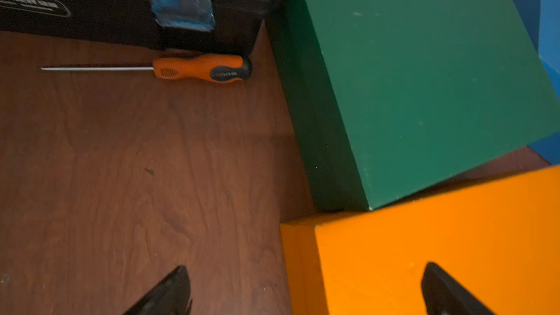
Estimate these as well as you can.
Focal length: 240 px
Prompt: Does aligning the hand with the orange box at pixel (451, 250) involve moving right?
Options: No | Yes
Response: Yes

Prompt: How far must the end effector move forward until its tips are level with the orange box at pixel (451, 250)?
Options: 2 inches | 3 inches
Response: 3 inches

